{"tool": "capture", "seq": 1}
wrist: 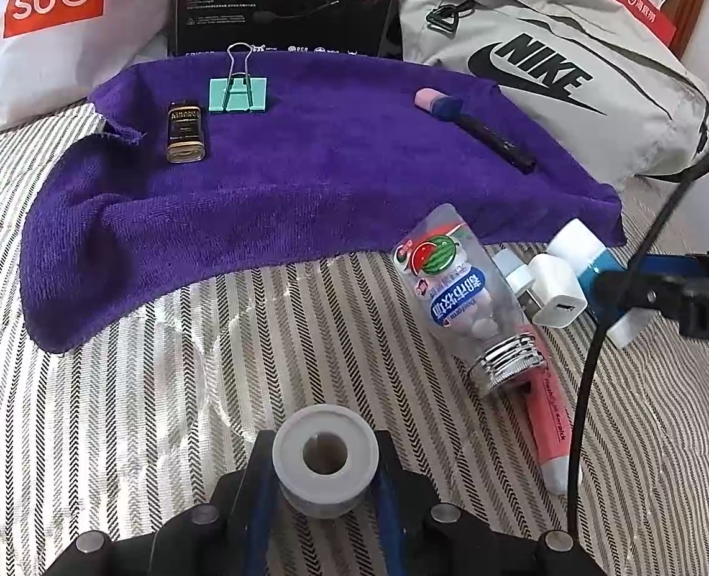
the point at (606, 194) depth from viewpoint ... 23.8 cm
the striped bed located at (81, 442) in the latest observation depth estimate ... 10.3 cm
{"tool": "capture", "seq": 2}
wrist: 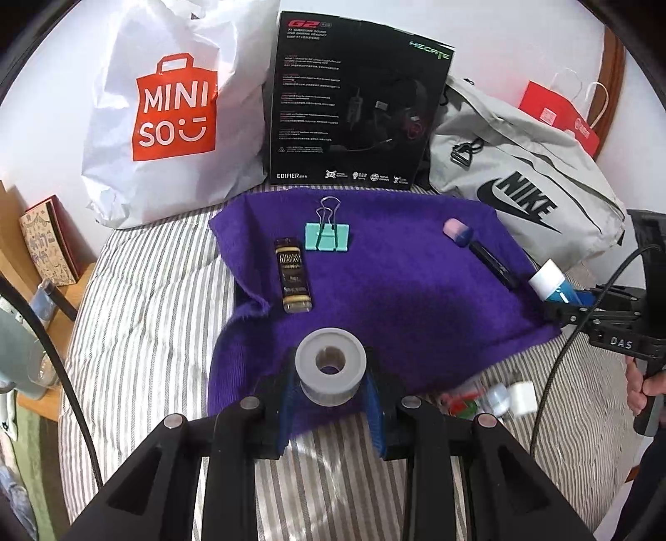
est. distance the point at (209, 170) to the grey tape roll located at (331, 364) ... 23.3 cm
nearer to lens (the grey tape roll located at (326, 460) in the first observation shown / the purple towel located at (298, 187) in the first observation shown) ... the grey tape roll
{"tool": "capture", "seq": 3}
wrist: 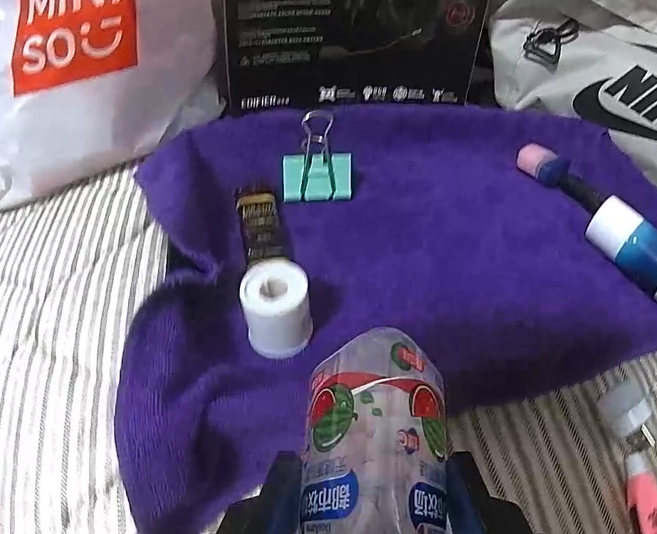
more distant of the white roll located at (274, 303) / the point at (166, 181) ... the point at (166, 181)
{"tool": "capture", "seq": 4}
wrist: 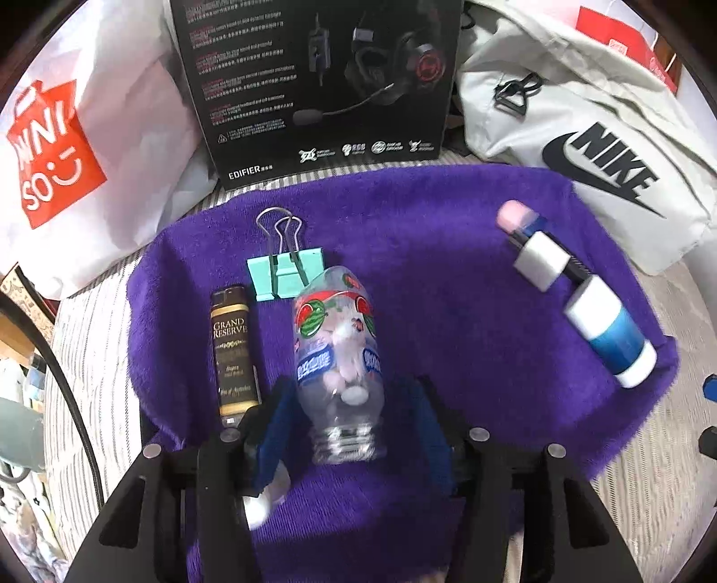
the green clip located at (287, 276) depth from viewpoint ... 14.9 cm
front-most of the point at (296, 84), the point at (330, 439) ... the point at (330, 439)
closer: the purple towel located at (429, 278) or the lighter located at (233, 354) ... the lighter
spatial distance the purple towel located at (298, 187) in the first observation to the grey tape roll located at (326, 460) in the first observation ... 10.5 cm
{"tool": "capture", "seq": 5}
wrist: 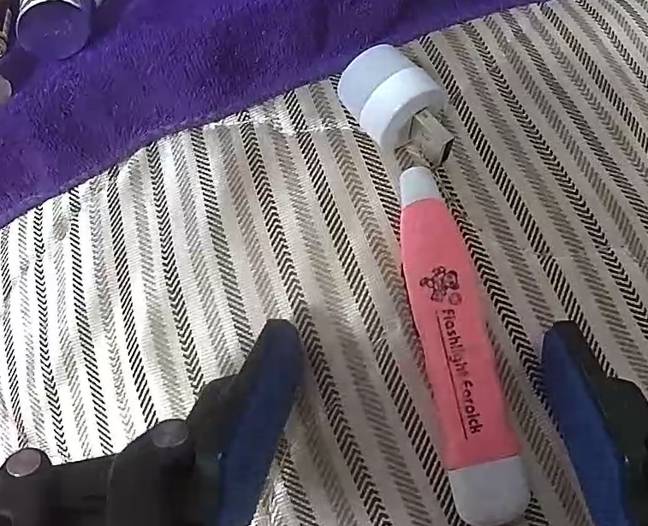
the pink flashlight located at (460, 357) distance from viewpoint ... 11.1 cm
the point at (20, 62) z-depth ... 18.8 cm
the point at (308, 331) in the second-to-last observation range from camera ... 11.1 cm
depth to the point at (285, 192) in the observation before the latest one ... 15.9 cm
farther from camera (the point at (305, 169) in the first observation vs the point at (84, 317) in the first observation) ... the point at (305, 169) in the first observation
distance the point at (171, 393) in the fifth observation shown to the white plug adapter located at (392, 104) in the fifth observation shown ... 9.4 cm
